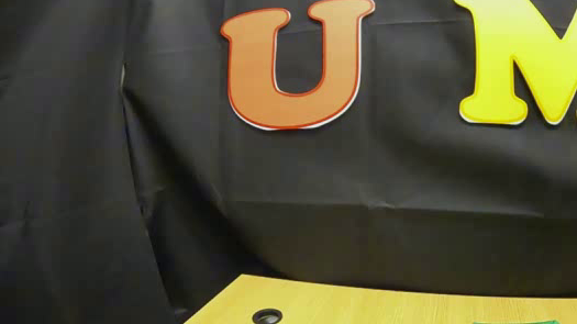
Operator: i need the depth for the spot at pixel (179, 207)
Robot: 27.7 inches.
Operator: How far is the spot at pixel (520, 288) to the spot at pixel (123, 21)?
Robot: 41.0 inches.
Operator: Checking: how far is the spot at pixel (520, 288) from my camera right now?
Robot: 18.5 inches.
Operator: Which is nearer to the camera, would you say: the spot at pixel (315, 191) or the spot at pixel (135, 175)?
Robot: The spot at pixel (315, 191).
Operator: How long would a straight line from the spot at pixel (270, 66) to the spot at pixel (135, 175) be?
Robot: 14.4 inches.
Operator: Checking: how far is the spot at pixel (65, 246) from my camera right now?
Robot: 22.9 inches.
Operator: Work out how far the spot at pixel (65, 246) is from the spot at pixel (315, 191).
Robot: 20.2 inches.
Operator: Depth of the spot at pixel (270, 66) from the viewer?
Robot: 24.5 inches.
